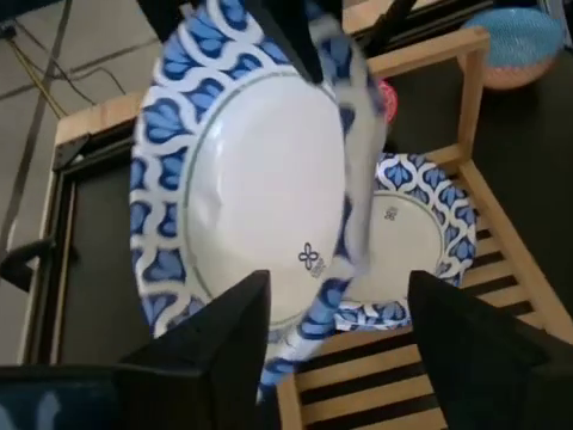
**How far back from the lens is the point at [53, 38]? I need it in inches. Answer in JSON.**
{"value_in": 116.5}

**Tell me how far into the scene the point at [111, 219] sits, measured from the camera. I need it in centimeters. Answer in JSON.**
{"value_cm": 53.9}

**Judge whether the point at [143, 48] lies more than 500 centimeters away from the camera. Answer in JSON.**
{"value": false}

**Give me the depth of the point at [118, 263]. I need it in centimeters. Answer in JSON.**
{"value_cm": 49.2}

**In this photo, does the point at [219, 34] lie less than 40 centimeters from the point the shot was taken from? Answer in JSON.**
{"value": true}

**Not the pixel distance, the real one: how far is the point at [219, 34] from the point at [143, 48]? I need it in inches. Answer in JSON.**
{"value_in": 107.0}

